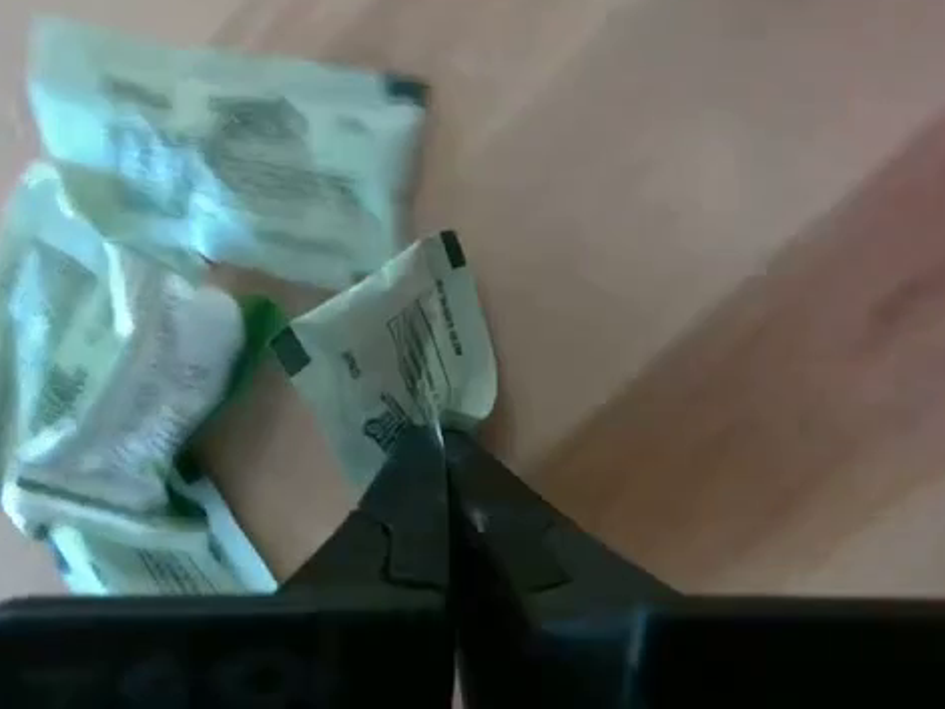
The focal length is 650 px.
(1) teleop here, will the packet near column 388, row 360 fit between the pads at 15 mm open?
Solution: no
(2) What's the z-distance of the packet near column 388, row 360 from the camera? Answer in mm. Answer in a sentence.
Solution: The depth is 108 mm.
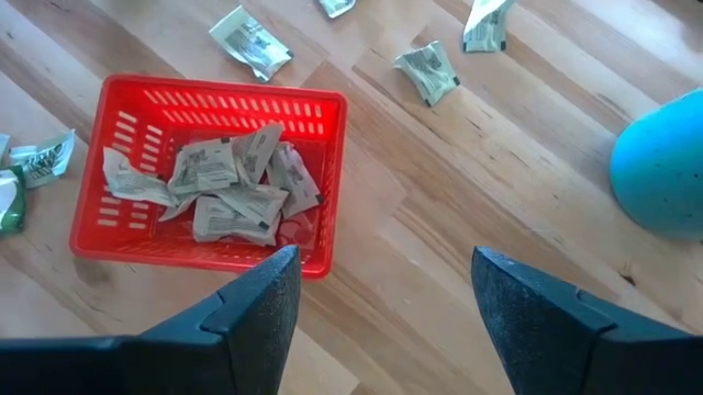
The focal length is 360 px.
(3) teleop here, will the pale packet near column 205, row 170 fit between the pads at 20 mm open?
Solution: no
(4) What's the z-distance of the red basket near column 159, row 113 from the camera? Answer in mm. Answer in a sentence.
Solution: The depth is 255 mm.
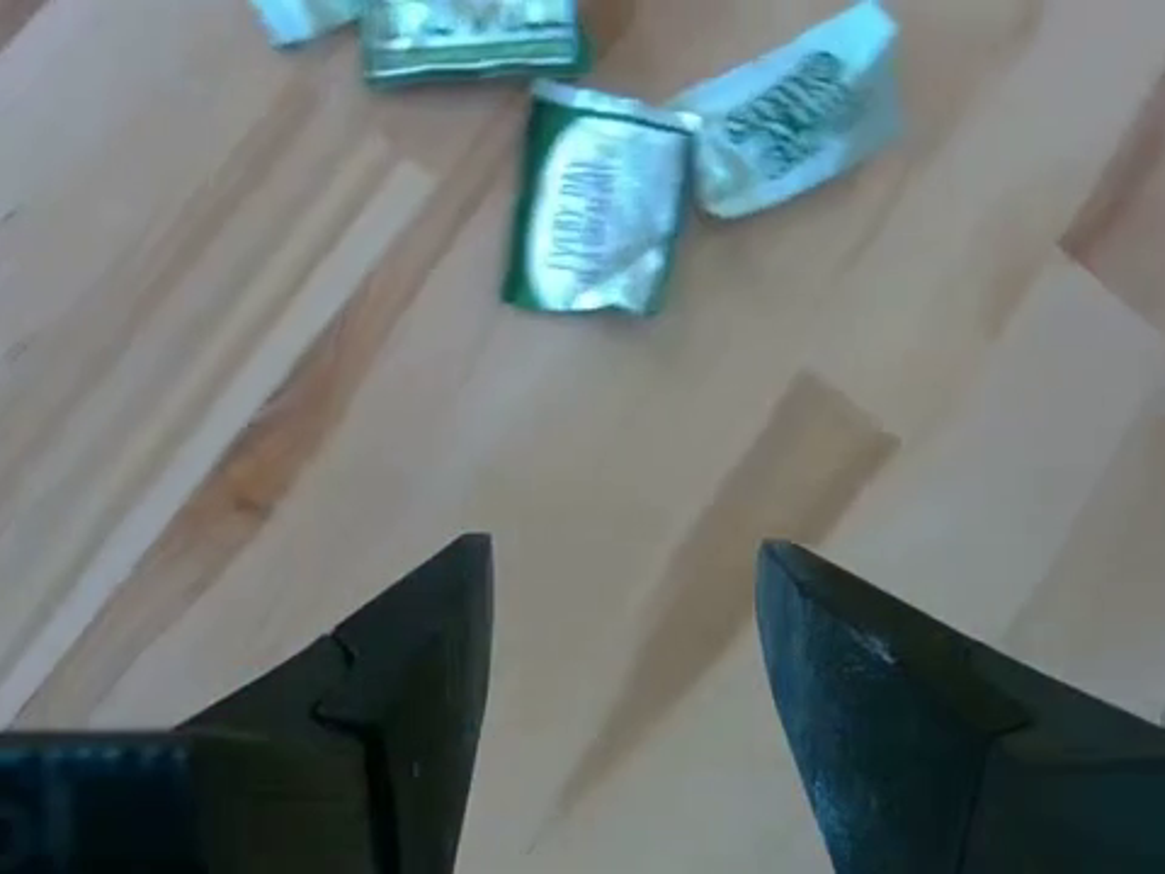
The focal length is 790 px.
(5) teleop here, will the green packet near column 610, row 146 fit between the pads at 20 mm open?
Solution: no
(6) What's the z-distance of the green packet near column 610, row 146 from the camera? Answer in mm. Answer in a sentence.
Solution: The depth is 181 mm.
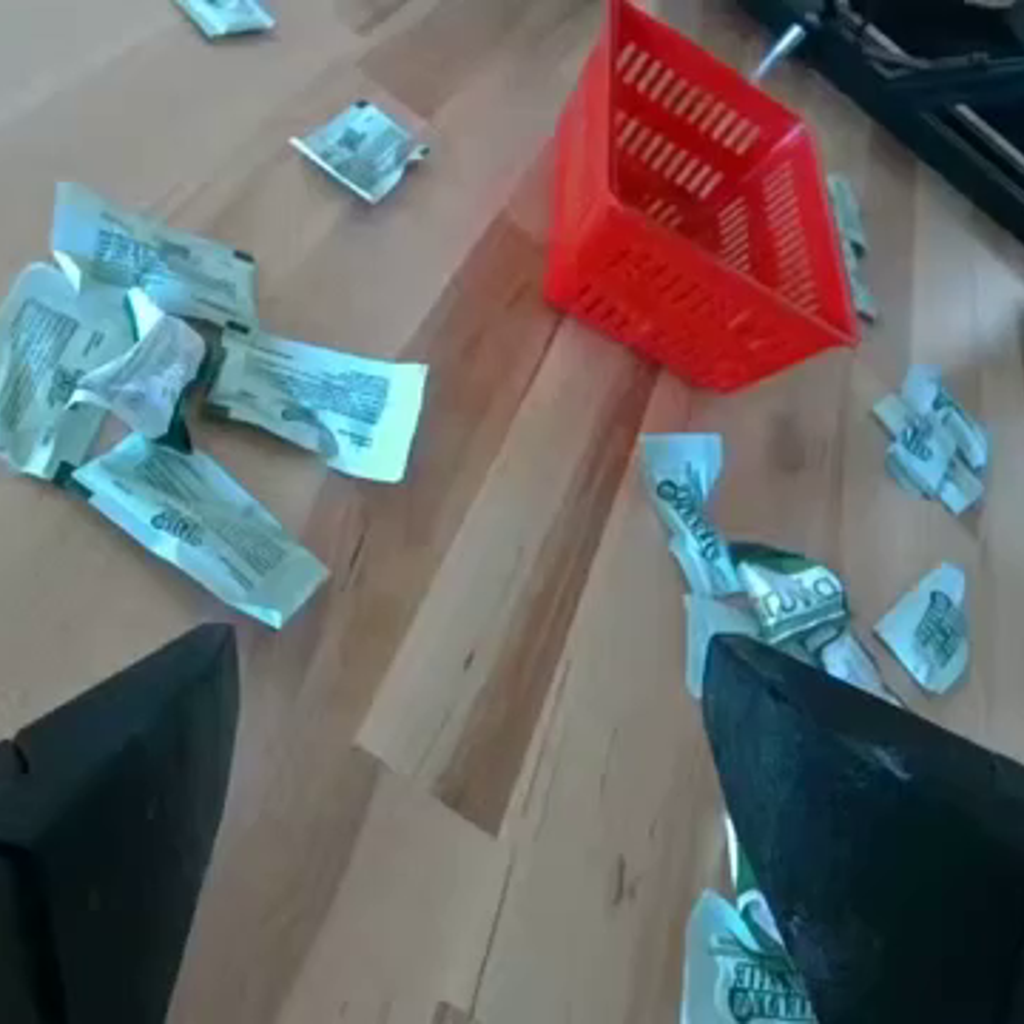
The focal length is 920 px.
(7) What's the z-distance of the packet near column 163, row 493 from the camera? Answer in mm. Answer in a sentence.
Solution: The depth is 229 mm.
